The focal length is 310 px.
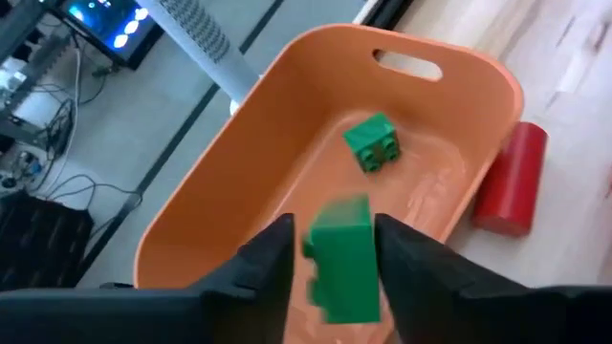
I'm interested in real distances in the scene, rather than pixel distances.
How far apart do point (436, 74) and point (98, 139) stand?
7.770 feet

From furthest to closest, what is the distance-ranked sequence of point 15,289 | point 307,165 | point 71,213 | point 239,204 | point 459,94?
point 71,213 > point 15,289 > point 307,165 > point 239,204 > point 459,94

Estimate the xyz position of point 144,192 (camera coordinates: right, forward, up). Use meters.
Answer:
(-0.886, 1.666, -0.094)

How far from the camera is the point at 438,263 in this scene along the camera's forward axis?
0.068 m

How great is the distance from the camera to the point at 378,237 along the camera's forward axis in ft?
0.324

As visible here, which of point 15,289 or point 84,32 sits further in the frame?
point 84,32

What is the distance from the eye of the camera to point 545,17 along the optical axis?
0.234 meters

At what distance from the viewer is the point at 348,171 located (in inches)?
9.49

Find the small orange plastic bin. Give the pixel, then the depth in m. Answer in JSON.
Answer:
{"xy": [286, 124], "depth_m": 0.232}

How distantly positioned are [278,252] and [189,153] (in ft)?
5.574

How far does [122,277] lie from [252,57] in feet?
4.319

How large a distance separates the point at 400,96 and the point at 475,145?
0.058m

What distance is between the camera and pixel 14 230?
1381 millimetres

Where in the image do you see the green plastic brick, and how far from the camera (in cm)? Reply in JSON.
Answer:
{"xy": [341, 260], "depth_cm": 9.4}

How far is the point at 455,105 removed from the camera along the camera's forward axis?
0.183 metres

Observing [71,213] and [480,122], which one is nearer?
[480,122]

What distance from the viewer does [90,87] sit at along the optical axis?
2.381 metres

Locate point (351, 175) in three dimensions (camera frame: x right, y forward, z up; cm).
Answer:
(3.3, 23.8, 0.0)

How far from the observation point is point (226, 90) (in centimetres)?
141.9
